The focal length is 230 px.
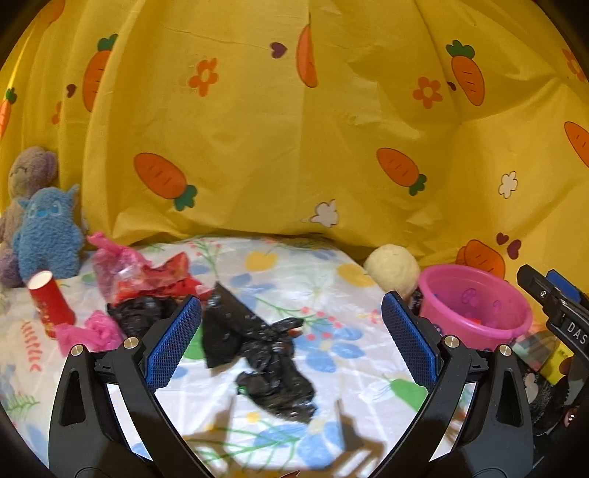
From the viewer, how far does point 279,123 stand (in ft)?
1.115

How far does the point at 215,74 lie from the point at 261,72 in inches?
4.07

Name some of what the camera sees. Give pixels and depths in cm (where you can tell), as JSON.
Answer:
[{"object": "floral cloth", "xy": [332, 280], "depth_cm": 39.0}, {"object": "black bag", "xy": [264, 352], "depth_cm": 21.2}, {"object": "stiff paper cup", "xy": [49, 301]}]

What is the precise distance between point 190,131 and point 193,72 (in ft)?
0.436

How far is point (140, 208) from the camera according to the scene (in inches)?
15.79

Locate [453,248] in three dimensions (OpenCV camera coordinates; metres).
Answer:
(0.445, 0.040, 0.498)

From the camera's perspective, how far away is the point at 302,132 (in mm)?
345

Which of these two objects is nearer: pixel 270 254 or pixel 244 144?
pixel 244 144

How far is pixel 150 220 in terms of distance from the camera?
0.421 metres

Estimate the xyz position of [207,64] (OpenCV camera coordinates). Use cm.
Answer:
(-16.8, -33.8, 32.7)

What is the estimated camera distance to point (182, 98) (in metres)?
0.355

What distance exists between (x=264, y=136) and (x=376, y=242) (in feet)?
1.244

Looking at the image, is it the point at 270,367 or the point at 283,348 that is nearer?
the point at 270,367

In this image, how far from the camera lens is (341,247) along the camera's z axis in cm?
54.3

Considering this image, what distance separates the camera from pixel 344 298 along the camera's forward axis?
1.159 ft

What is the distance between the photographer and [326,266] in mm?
425

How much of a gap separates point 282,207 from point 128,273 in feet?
0.970

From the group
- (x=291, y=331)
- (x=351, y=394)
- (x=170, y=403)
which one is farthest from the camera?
(x=291, y=331)
